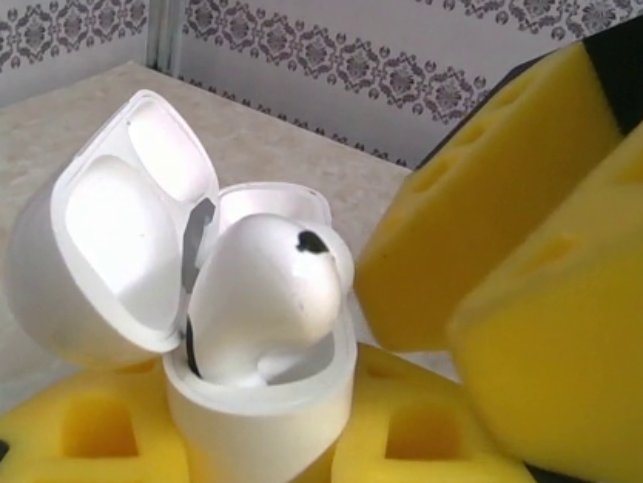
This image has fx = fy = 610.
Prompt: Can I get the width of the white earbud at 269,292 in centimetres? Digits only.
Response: 1.6

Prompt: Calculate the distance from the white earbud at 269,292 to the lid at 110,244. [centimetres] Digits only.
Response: 1.8

